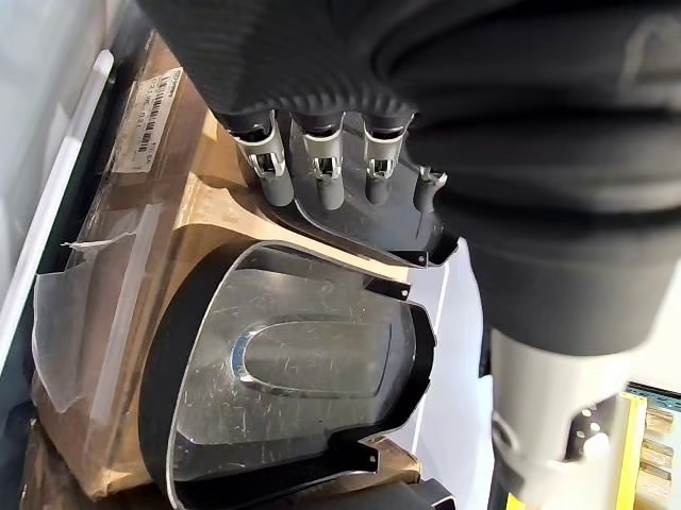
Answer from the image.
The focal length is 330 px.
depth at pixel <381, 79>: 62 mm.
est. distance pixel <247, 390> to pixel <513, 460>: 186 mm.
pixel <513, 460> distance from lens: 72 mm.
